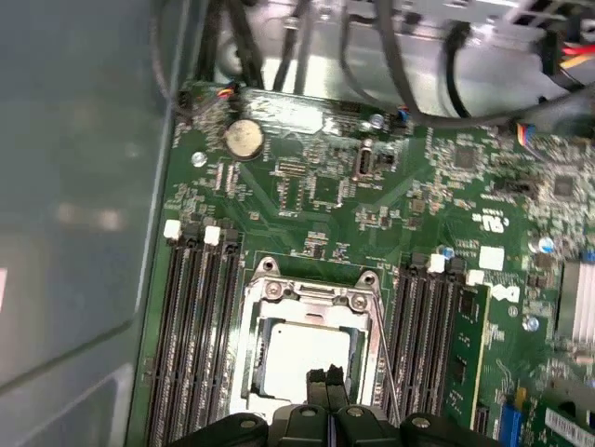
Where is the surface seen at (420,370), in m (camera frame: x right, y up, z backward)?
(0.067, -0.076, -0.198)

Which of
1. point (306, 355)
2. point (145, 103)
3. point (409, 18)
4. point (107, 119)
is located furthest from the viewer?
point (409, 18)

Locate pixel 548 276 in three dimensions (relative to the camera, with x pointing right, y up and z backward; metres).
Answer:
(0.141, -0.026, -0.203)

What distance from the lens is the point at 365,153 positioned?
191 mm

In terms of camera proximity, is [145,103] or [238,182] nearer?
[145,103]

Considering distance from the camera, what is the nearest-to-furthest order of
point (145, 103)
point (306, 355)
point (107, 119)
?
point (107, 119), point (145, 103), point (306, 355)

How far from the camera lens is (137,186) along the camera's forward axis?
175 mm

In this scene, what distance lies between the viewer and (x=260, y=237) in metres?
0.203

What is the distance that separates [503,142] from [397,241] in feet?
0.271

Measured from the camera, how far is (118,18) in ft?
0.453

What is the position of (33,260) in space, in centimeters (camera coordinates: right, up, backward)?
(-8.0, -1.0, -11.1)

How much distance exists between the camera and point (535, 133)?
8.12 inches

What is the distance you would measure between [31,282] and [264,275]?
0.359 ft

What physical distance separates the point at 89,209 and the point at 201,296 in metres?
0.079

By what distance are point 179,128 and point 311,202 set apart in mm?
84

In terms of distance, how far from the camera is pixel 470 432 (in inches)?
3.93

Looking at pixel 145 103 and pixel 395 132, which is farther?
pixel 395 132

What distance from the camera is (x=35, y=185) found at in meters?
0.108

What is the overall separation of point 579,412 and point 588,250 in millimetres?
91

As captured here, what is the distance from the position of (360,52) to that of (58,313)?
204mm

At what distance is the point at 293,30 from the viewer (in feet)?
0.720

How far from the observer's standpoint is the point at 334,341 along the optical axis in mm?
194

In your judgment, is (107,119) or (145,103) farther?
(145,103)
